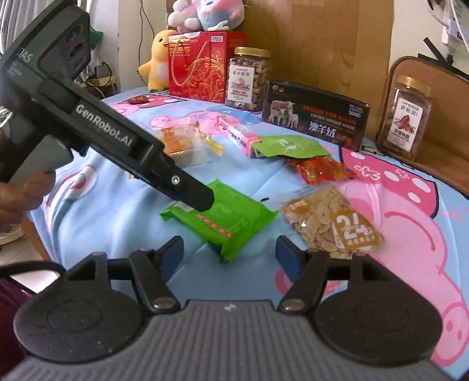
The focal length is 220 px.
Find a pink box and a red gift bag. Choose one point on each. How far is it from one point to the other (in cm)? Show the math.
Pink box: pixel (238, 134), depth ~ 29.8 cm
Red gift bag: pixel (199, 57), depth ~ 49.6 cm
Difference in the image plane ~ 28.0 cm
Depth difference = 49.6 - 29.8 = 19.8 cm
Distance = sqrt(difference in the image plane**2 + depth difference**2) = sqrt(28.0**2 + 19.8**2) = 34.3 cm
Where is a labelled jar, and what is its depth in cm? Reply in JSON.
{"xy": [249, 68], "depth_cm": 43.9}
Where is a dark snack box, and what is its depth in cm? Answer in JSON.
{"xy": [326, 115], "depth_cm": 34.1}
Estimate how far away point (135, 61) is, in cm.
75.5
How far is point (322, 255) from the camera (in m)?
0.086
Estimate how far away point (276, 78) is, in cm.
54.9
